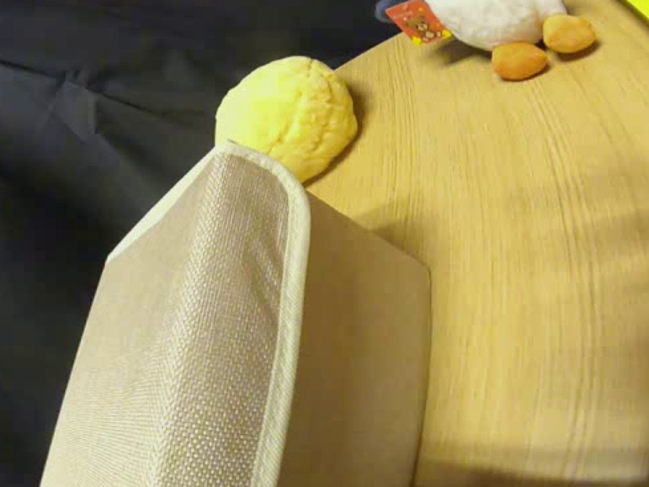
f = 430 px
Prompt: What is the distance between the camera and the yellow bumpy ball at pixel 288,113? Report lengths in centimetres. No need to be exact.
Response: Around 43 centimeters.

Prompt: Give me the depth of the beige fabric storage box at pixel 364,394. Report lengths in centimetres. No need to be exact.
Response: Around 20 centimeters.

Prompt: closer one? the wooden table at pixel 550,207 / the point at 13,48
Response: The wooden table at pixel 550,207.

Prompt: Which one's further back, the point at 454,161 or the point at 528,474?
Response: The point at 454,161.

